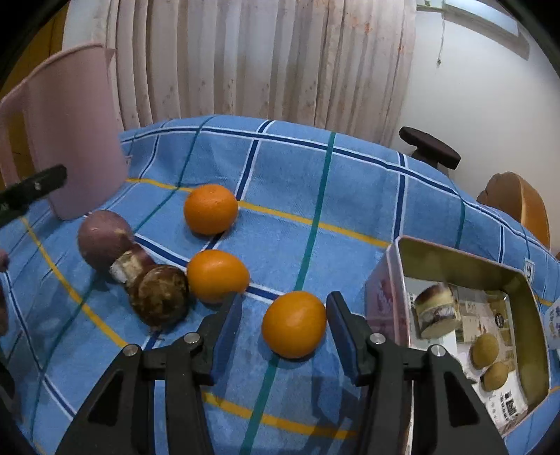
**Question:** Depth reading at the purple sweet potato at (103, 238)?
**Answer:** 0.111 m.

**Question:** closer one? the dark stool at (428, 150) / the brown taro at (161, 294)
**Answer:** The brown taro.

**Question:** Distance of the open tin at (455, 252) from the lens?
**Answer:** 0.127 m.

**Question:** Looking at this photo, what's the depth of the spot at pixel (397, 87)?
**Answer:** 1.443 m.

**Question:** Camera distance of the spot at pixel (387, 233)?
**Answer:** 0.183 m.

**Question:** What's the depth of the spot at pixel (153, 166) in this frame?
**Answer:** 0.237 m.

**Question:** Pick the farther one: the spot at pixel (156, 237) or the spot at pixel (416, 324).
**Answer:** The spot at pixel (156, 237).

